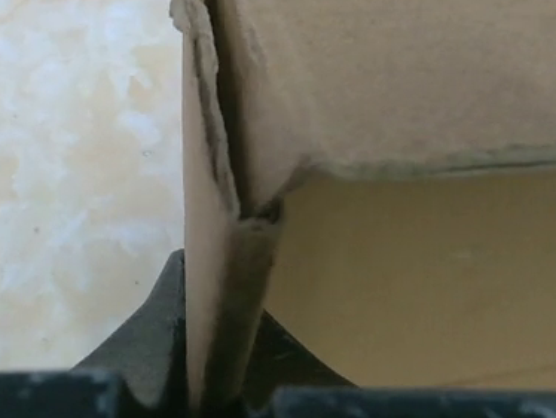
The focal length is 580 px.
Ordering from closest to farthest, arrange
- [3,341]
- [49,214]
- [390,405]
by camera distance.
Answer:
1. [390,405]
2. [3,341]
3. [49,214]

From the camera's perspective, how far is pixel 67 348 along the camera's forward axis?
24.0cm

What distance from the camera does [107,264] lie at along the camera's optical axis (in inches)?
10.07

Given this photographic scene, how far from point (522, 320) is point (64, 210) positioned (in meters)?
0.199

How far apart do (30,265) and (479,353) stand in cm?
19.4

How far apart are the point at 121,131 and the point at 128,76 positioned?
0.033 meters

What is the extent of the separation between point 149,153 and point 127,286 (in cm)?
6.7

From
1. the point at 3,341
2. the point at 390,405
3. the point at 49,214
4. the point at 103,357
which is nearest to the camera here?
the point at 390,405

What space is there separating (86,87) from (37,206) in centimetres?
6.9

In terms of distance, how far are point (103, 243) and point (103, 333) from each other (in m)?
0.041

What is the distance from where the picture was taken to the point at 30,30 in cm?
29.9

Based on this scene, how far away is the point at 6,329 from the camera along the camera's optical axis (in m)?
0.240

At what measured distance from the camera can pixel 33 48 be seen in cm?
29.5

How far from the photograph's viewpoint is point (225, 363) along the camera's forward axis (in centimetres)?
7.9

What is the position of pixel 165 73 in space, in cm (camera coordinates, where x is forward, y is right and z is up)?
(29.6, -5.9, 7.0)

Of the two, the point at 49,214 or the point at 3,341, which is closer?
the point at 3,341

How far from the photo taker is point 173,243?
0.262m

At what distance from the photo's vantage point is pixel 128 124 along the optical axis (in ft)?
0.932

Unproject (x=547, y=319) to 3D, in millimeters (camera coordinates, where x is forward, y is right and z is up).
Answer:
(237, 103, -42)

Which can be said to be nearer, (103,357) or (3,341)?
(103,357)

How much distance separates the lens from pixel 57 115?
0.282m

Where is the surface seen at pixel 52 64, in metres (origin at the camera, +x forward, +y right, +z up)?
(0.293, -0.119, 0.076)
